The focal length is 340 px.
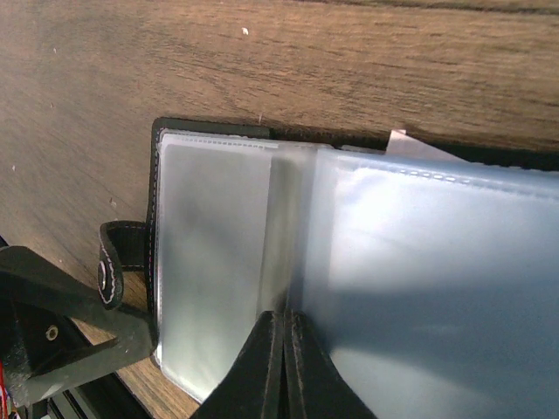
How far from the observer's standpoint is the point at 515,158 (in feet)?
0.21

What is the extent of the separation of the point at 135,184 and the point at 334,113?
0.10 meters

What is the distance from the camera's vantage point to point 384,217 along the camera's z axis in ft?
0.23

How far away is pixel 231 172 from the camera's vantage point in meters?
0.10

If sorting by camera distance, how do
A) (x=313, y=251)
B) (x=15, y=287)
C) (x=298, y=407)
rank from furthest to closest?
(x=15, y=287) → (x=313, y=251) → (x=298, y=407)

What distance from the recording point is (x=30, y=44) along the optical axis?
0.20 metres

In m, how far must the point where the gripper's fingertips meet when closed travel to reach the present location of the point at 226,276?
0.02

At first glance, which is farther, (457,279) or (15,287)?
(15,287)

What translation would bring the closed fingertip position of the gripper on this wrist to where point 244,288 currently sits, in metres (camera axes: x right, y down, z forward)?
(-0.011, -0.012, 0.002)

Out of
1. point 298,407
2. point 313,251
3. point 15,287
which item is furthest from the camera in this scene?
point 15,287

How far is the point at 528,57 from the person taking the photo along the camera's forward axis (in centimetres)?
6.1

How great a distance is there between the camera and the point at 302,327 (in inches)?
3.17

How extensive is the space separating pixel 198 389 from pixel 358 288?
7.9 centimetres

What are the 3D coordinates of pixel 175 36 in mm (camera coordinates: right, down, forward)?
(-36, -61, 119)

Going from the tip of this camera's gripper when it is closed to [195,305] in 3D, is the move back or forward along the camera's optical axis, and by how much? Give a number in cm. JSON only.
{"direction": "forward", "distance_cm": 1.7}

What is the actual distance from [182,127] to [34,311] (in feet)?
0.34

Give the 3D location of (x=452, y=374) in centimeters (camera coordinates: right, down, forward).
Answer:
(3.3, 3.2, 6.4)

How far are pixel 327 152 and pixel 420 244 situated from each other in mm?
28

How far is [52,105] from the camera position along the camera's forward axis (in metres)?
0.19

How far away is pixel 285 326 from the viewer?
83 mm

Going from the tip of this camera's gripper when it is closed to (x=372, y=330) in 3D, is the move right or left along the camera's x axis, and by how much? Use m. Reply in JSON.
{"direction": "right", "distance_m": 0.019}

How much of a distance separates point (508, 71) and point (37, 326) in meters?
0.18

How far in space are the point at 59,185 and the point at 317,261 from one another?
0.18 metres

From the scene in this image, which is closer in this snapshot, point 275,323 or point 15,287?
point 275,323

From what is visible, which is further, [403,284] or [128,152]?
[128,152]

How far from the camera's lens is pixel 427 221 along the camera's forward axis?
0.06m

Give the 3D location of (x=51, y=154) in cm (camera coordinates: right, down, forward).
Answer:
(-13.1, -3.2, 19.5)
